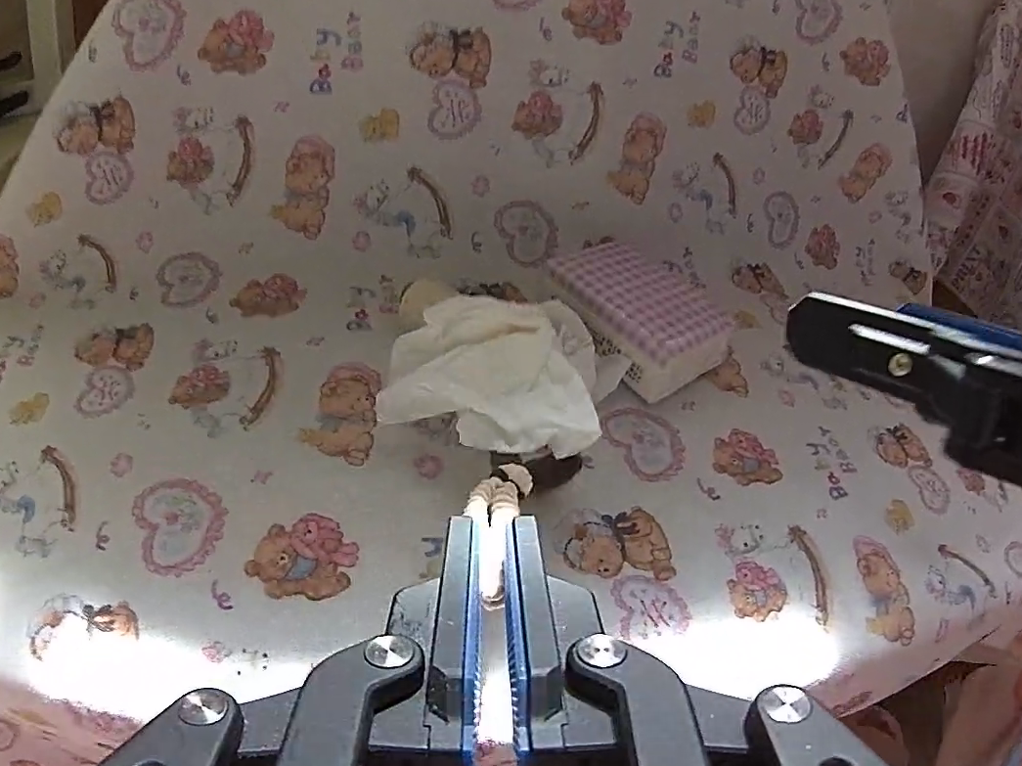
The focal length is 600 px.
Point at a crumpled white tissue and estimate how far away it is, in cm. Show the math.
Location: (495, 376)
Edges: (479, 450), (520, 302)
Size in the image = √((520 − 479)² + (450 − 302)²) = 154 px
Actual size ≈ 5.0 cm
Distance from the camera = focal length × actual size / size in the image = 600 × 5.0 / 154 = 19.5 cm
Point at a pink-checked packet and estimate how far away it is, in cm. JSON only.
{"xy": [637, 312], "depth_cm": 23.5}
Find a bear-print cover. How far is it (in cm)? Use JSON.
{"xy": [314, 136], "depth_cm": 25.5}
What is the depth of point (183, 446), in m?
0.191
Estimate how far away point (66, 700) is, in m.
0.120
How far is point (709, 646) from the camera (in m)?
0.164
